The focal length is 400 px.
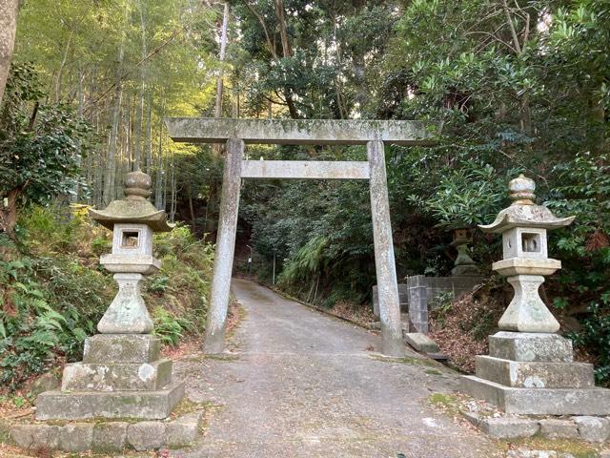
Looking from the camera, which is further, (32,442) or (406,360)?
(406,360)

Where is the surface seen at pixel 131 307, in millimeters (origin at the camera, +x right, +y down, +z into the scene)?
(-1620, 732, 3750)

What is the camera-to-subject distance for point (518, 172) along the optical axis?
4965 millimetres

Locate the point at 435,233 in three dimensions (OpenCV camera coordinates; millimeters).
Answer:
(3017, 99, 9336)

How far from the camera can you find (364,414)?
382 cm

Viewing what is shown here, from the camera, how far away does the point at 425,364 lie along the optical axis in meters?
5.59

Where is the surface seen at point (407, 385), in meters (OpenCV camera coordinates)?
(1.18, 1.80, 4.64)

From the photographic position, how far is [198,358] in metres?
5.48

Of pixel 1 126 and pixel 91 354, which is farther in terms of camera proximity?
pixel 1 126

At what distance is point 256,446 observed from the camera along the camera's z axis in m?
3.19

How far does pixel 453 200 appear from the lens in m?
4.80

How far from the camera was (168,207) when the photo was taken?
22.6 metres

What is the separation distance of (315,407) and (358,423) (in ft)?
1.64

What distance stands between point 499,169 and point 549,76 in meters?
1.19

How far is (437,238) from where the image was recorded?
9375 millimetres

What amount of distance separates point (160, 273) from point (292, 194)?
7218 mm

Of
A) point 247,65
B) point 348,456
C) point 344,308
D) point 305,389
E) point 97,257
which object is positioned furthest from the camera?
point 247,65

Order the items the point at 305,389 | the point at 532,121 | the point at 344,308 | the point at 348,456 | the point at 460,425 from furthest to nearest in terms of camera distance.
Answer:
1. the point at 344,308
2. the point at 532,121
3. the point at 305,389
4. the point at 460,425
5. the point at 348,456

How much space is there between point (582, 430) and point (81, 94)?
9.32 meters

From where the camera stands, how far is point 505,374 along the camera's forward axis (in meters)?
3.70

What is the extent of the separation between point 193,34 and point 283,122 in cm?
583

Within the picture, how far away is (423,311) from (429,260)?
1980 millimetres

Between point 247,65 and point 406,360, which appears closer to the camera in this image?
point 406,360
